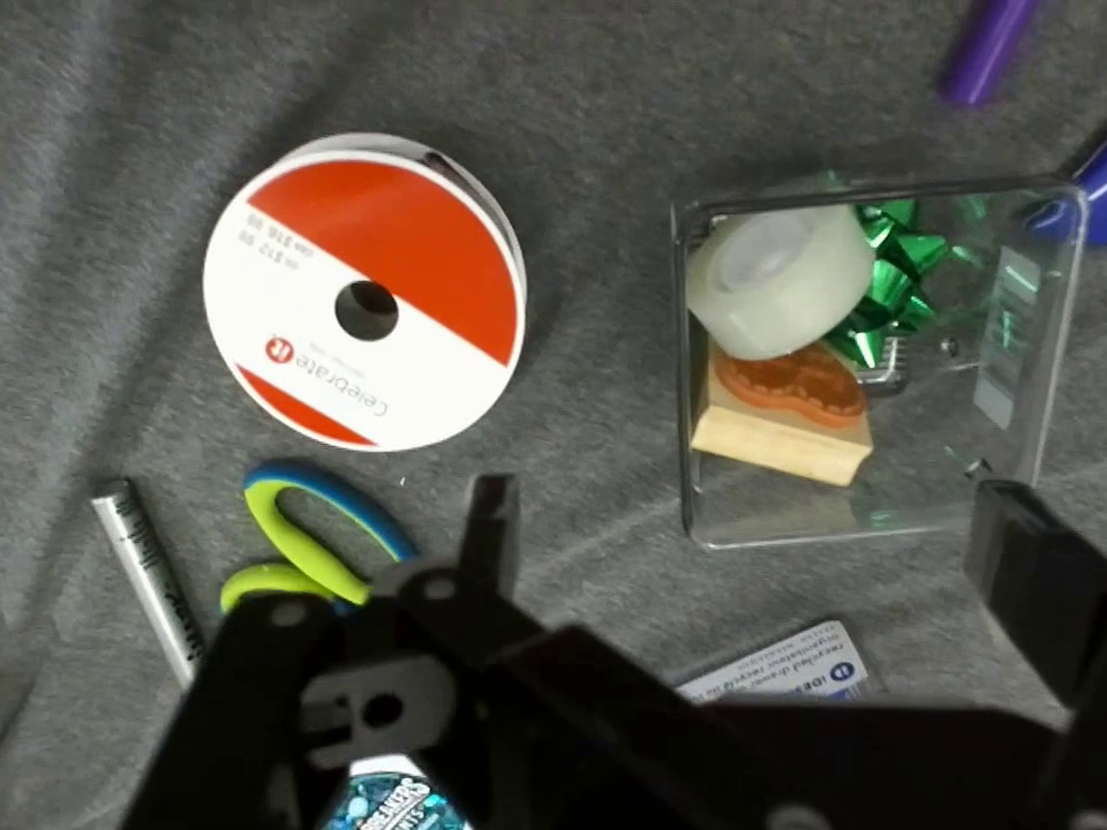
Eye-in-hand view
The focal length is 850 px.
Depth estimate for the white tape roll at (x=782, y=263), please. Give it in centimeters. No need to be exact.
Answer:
23 cm or so.
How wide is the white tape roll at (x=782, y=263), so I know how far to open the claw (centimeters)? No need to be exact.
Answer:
5 cm or so.
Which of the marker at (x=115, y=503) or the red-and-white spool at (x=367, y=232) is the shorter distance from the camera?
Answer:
The red-and-white spool is nearer.
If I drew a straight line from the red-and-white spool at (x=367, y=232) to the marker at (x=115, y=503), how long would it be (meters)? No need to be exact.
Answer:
Approximately 0.15 m.
